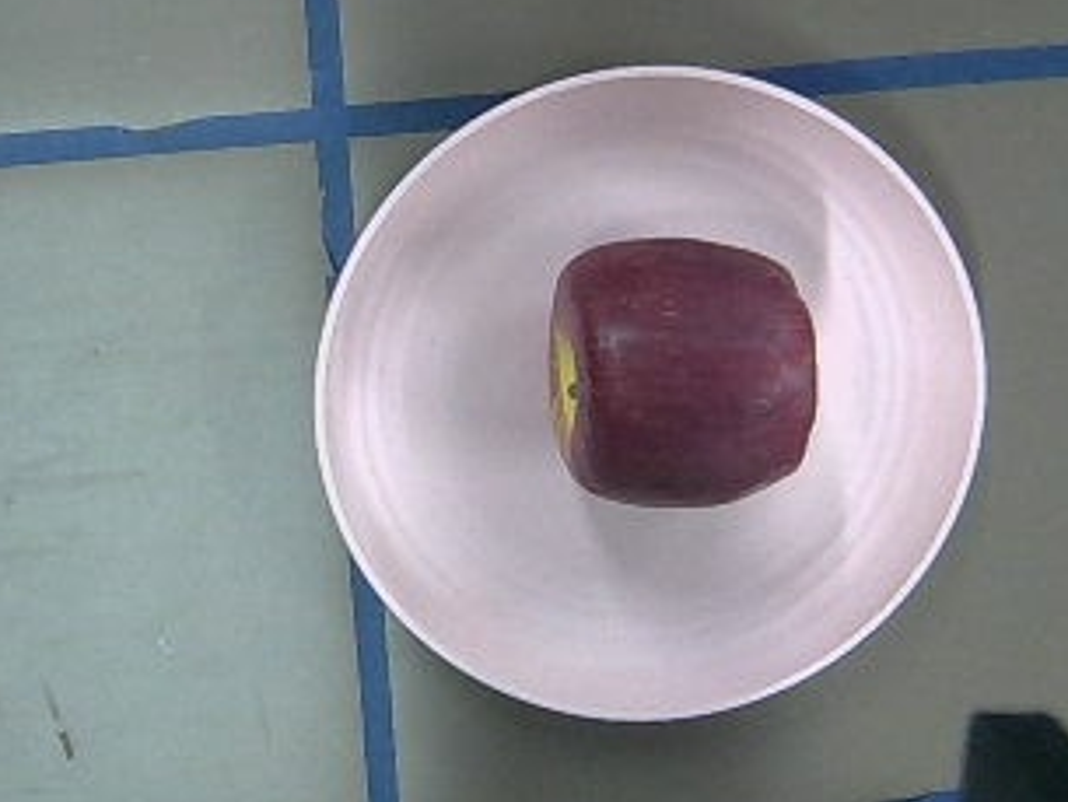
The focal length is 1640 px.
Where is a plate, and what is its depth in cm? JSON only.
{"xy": [586, 607], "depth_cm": 51.6}
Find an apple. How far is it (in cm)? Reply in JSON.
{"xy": [681, 337], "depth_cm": 42.7}
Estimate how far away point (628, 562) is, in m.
0.516
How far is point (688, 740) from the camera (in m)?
0.534
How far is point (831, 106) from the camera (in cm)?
49.4
